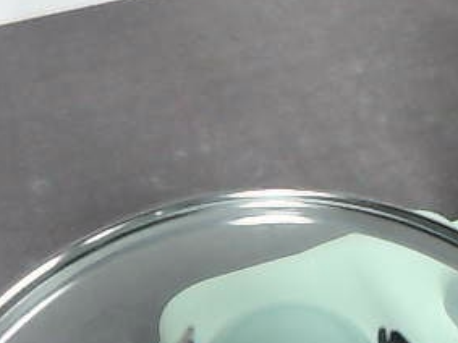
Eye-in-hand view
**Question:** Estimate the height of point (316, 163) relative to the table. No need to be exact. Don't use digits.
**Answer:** Zero centimetres.

